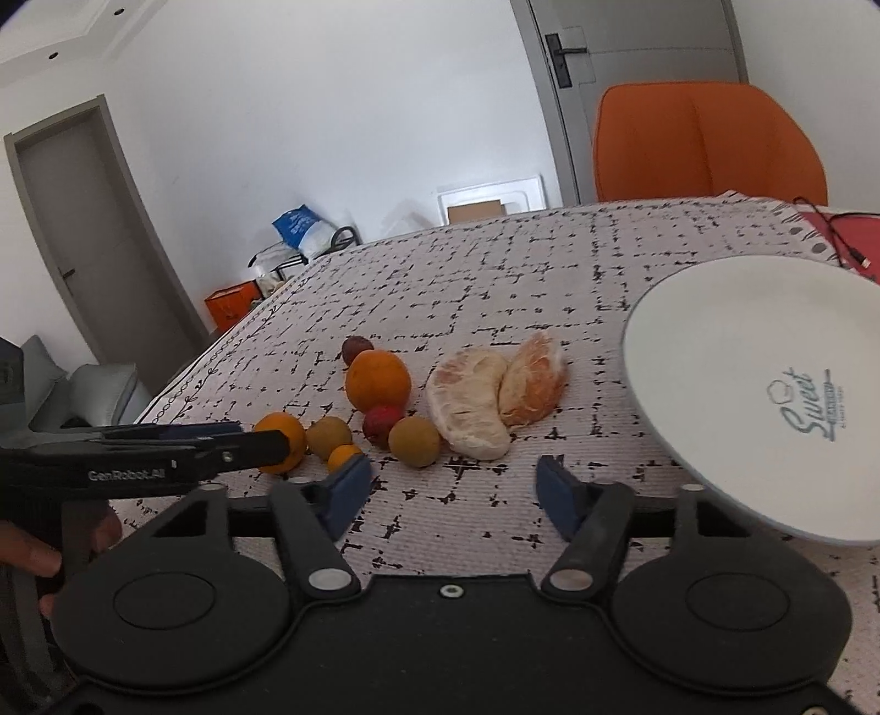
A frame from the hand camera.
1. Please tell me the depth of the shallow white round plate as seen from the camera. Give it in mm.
roughly 185 mm
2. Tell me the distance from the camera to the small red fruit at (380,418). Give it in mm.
roughly 220 mm
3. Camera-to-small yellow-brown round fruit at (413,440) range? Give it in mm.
roughly 203 mm
